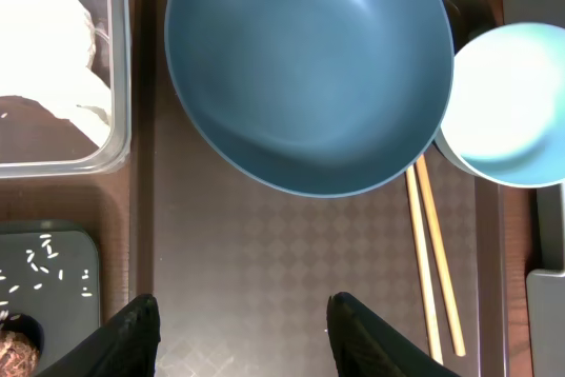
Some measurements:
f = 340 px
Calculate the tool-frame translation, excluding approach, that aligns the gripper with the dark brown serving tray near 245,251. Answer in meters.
0.001m to the right; 0.081m down.
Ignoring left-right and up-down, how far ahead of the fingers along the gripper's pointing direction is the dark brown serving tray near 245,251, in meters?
Approximately 0.139m.
